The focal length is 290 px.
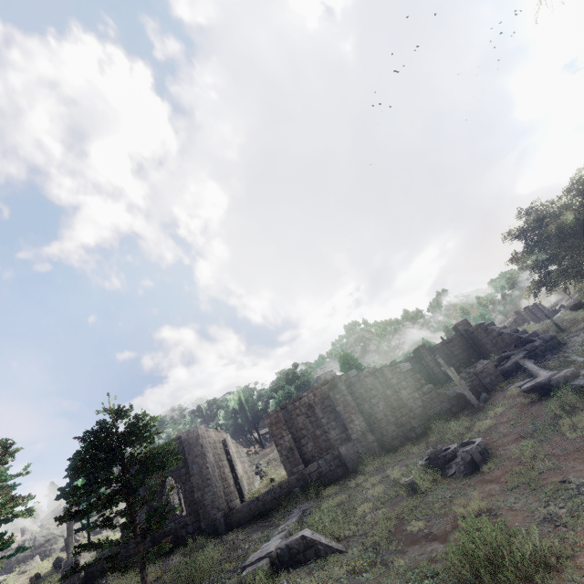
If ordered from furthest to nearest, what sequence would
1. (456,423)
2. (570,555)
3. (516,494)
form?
(456,423) > (516,494) > (570,555)

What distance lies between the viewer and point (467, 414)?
693 inches

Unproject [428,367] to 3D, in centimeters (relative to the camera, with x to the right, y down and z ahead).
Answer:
(1355, 748, 2900)

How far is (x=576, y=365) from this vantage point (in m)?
15.1

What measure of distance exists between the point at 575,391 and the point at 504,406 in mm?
3745

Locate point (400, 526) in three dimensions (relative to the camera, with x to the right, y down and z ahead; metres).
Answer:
(3.66, 7.95, 9.88)

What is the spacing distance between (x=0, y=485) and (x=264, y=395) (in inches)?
1590

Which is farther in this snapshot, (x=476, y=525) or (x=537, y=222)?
(x=537, y=222)

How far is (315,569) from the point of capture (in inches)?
350

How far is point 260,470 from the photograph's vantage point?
33156 millimetres

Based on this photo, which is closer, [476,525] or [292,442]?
[476,525]

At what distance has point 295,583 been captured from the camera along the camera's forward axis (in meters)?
8.53

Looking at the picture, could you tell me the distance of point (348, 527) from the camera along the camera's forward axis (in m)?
11.6

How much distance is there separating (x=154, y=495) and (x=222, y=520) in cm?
960

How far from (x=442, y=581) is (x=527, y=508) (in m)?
3.27

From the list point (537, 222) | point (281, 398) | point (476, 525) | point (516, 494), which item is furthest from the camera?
point (281, 398)

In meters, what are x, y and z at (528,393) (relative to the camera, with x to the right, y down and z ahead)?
(11.81, 5.07, 14.56)

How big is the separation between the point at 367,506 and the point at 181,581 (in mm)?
8096

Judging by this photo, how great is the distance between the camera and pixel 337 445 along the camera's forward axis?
784 inches

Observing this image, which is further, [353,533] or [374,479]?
[374,479]

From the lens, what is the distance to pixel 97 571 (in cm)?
1859

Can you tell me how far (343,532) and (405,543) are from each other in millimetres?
3498

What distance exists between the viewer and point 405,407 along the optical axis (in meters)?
20.0
